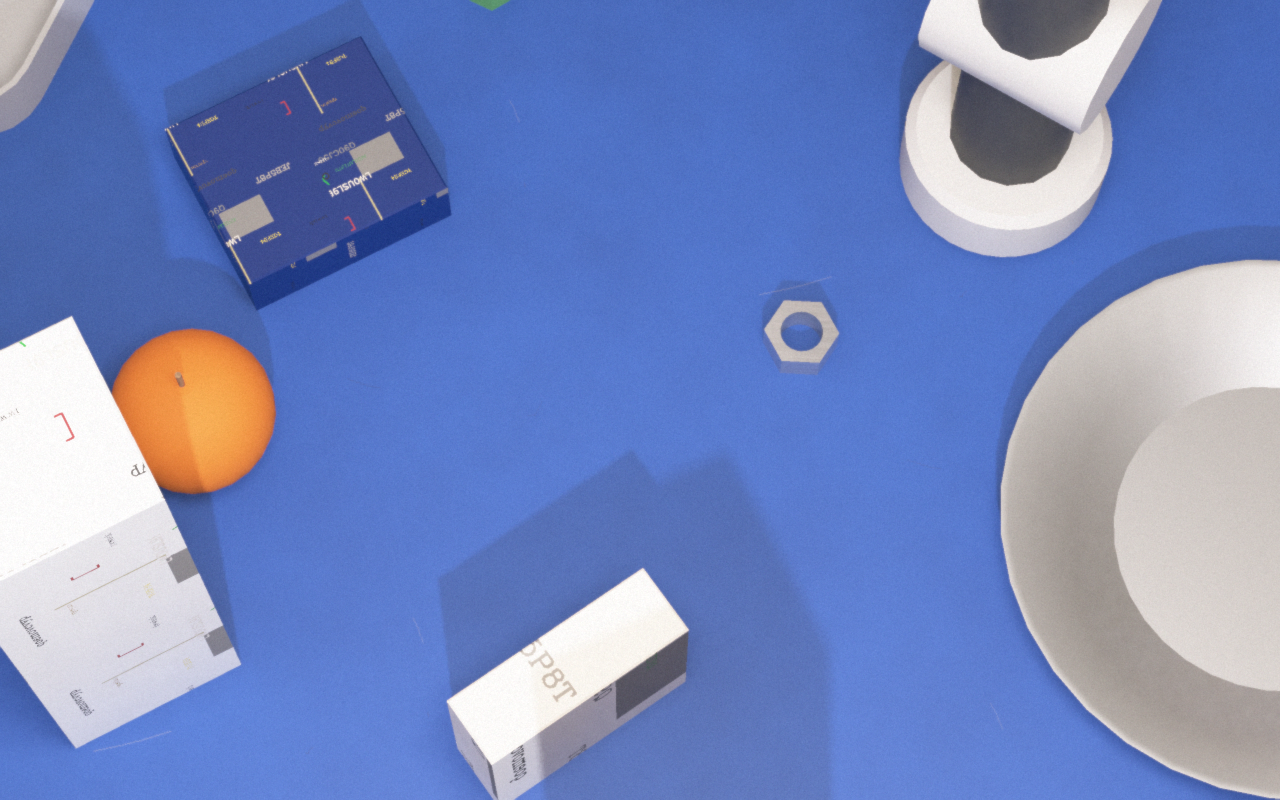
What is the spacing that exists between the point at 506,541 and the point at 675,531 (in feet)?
0.22

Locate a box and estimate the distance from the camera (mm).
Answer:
(570, 687), 1057 mm

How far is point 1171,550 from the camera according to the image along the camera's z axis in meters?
1.15

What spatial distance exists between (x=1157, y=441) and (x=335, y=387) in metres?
0.32

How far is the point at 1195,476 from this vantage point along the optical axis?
45.57 inches

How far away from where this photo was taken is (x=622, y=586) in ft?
3.51

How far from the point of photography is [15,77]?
3.901 feet

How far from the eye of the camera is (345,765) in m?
1.12

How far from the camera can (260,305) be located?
1182mm

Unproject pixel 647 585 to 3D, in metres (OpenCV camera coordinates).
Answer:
(0.003, 0.067, 1.070)

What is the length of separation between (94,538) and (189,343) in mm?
188

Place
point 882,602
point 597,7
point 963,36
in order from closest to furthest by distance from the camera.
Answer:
point 963,36 → point 882,602 → point 597,7

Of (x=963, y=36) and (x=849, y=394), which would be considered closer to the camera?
(x=963, y=36)

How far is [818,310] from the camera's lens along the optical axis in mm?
1171

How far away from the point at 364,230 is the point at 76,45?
0.519 feet

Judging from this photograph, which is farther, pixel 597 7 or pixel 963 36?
pixel 597 7

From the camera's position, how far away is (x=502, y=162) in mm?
1208

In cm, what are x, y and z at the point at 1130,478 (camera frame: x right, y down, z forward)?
(19.1, 3.1, 115.7)
